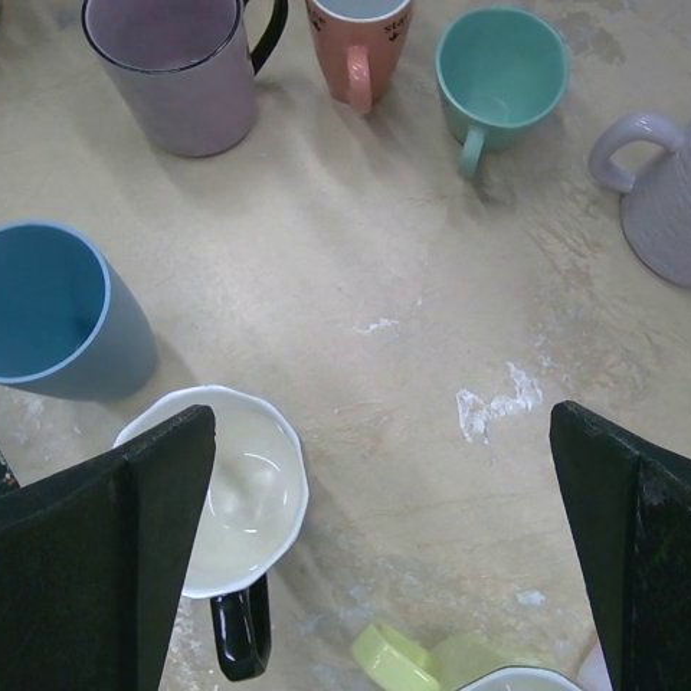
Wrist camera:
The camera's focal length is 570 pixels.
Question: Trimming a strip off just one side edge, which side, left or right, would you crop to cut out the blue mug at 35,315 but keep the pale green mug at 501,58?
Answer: left

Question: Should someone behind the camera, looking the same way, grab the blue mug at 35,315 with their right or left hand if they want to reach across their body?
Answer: right

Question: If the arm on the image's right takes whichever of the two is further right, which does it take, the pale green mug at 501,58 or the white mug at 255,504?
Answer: the pale green mug

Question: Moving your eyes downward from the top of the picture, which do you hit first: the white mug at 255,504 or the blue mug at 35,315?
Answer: the blue mug

